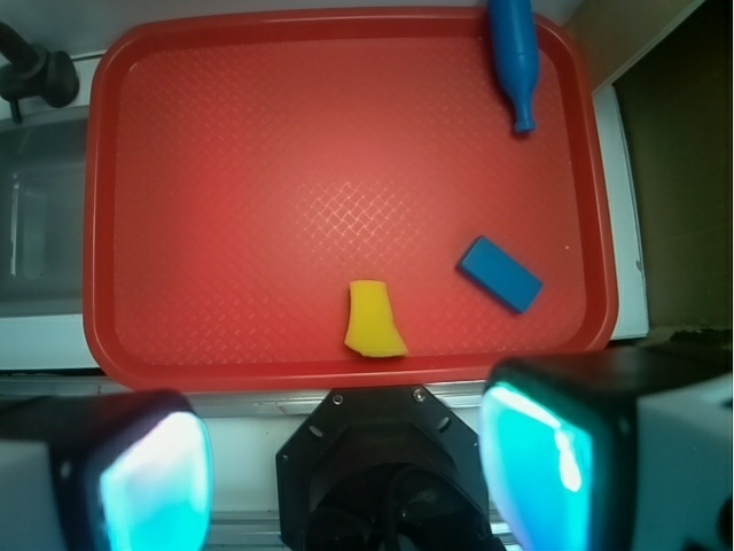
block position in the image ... (x=500, y=273)
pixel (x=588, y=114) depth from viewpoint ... 306 mm.
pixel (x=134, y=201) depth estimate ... 308 mm.
